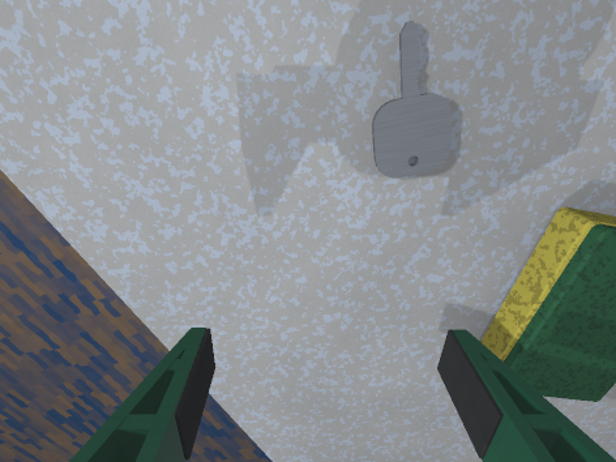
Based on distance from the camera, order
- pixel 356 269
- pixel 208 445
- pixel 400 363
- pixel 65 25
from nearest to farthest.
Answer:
pixel 65 25 < pixel 356 269 < pixel 400 363 < pixel 208 445

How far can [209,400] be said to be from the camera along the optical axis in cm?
115.6

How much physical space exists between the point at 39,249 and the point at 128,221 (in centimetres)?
98.1

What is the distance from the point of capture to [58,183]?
0.123 metres

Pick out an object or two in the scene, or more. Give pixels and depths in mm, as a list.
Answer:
- sponge (573,308): 131 mm
- key (411,120): 117 mm

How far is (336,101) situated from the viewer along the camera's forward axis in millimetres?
115

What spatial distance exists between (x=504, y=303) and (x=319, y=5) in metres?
0.149

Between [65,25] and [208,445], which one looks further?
[208,445]

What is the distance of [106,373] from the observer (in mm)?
1075

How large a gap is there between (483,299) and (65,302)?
113.2 centimetres

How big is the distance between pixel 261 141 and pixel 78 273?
1013 millimetres

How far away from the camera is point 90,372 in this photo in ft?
3.508

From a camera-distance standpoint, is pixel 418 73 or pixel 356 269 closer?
pixel 418 73

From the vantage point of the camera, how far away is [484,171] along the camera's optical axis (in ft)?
0.424

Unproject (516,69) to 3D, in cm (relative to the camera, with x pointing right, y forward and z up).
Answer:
(7.2, 11.4, 5.6)

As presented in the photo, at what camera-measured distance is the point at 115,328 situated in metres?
0.993

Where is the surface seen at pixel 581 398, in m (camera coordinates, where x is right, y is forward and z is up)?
(0.133, 0.156, -0.082)

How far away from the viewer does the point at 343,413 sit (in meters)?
0.190
